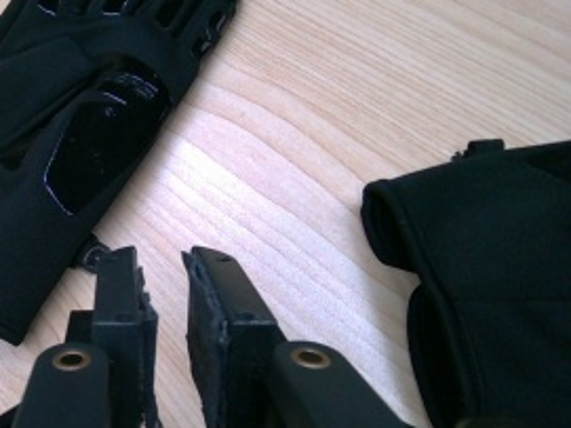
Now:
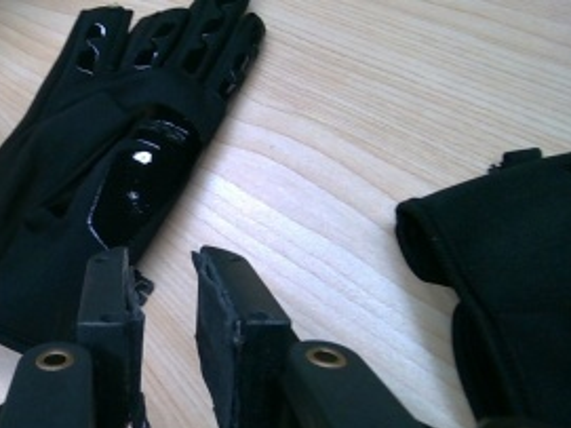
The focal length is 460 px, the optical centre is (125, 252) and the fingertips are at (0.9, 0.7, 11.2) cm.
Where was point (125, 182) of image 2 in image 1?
[86, 138]
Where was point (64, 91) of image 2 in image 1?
[22, 31]
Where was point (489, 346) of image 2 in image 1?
[446, 332]
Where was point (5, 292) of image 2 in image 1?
out of view
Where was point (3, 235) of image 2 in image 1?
out of view
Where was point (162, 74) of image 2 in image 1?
[133, 23]
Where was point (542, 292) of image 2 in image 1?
[499, 281]
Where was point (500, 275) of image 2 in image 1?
[462, 262]
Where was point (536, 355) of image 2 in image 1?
[488, 342]
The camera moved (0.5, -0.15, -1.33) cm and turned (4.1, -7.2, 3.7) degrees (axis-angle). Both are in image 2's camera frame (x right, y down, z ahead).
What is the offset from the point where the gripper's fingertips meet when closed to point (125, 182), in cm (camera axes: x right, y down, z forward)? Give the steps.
Match in image 1: (86, 138)
Lens distortion: small
With the camera's turn undone = (86, 138) rotated by (-4.1, 7.2, -3.7) degrees = (138, 174)
Disparity in x = 138 − 125 = 13 px
Pixels from centre = 138 − 125 = 13 px
Depth = (focal length × move right − pixels from centre × move ahead) ÷ disparity = (460 × 0.5 − 13 × (-1.33)) ÷ 13 = (230 − (-17.29)) ÷ 13 = 247.29 ÷ 13 = 19.0 cm
Right of the camera = (x − centre x) × depth ÷ focal length = (125 − 125) × 19.0 ÷ 460 = 0.0 cm
Down from the camera = (y − centre y) × depth ÷ focal length = (182 − 252) × 19.0 ÷ 460 = -2.9 cm
Offset = (right, down, depth) − fingertips = (0.0, -2.9, 19.0) − (0.9, 0.7, 11.2) = (-0.9, -3.6, 7.8) cm
Between the fingers? no
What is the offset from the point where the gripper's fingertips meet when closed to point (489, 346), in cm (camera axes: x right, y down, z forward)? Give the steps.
Match in image 1: (446, 332)
Lens distortion: small
With the camera's turn undone = (446, 332) rotated by (-4.1, 7.2, -3.7) degrees = (553, 351)
Disparity in x = 553 − 489 = 64 px
Pixels from centre = 553 − 125 = 428 px
Depth = (focal length × move right − pixels from centre × move ahead) ÷ disparity = (460 × 0.5 − 428 × (-1.33)) ÷ 64 = (230 − (-569.24)) ÷ 64 = 799.24 ÷ 64 = 12.5 cm
Right of the camera = (x − centre x) × depth ÷ focal length = (489 − 125) × 12.5 ÷ 460 = 9.9 cm
Down from the camera = (y − centre y) × depth ÷ focal length = (346 − 252) × 12.5 ÷ 460 = 2.6 cm
Offset = (right, down, depth) − fingertips = (9.9, 2.6, 12.5) − (0.9, 0.7, 11.2) = (9.0, 1.9, 1.3) cm
Between the fingers? no
